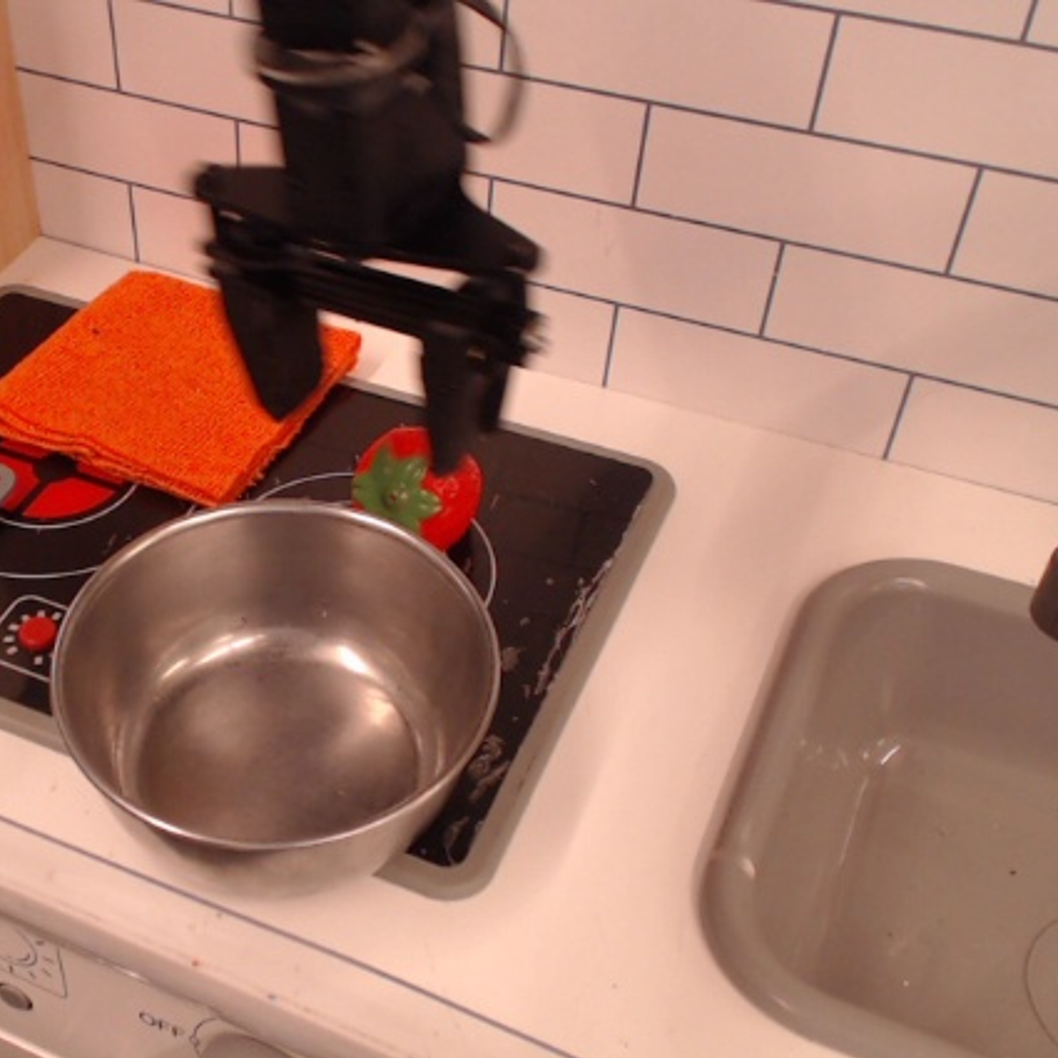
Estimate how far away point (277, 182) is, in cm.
40.1
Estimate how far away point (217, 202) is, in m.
0.40
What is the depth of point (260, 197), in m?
0.40
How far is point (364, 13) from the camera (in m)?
0.34
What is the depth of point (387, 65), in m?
0.34
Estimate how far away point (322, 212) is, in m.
0.37
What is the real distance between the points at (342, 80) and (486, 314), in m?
0.07
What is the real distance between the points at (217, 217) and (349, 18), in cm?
8.5
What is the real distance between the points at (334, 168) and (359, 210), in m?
0.01
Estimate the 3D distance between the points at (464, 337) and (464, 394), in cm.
1.7
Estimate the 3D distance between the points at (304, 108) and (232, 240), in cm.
5.8
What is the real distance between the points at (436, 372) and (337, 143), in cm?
6.1
